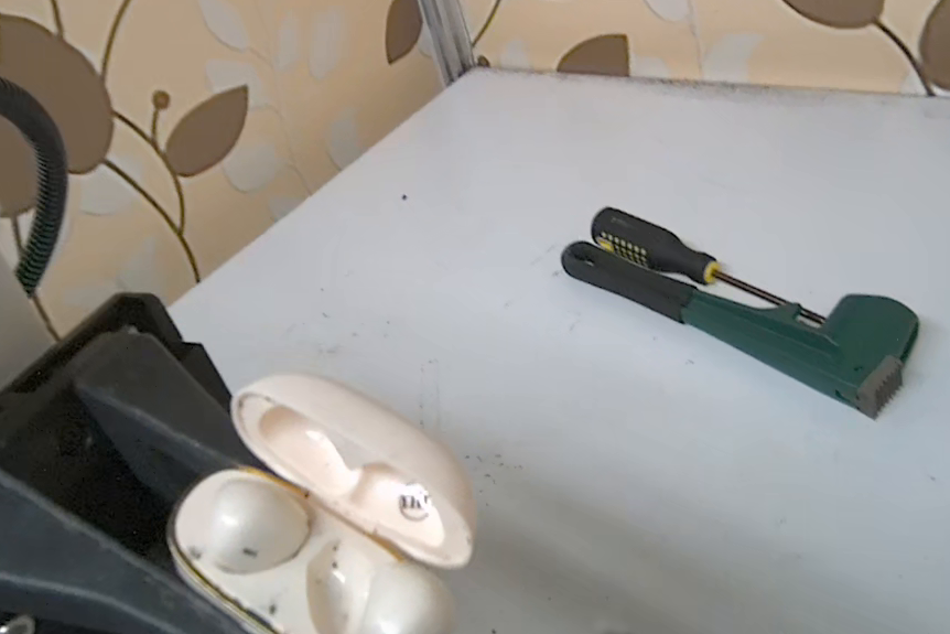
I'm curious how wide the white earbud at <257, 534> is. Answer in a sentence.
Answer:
The white earbud at <257, 534> is roughly 18mm across.
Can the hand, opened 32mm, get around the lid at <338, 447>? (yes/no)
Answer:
Yes.
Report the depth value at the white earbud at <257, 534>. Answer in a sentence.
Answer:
The white earbud at <257, 534> appears at a camera distance of 135mm.
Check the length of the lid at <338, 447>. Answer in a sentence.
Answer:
The true length of the lid at <338, 447>, not its pixel size, is 53mm.
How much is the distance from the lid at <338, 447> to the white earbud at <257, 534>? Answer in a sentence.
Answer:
Between the lid at <338, 447> and the white earbud at <257, 534>, the distance is 21mm.
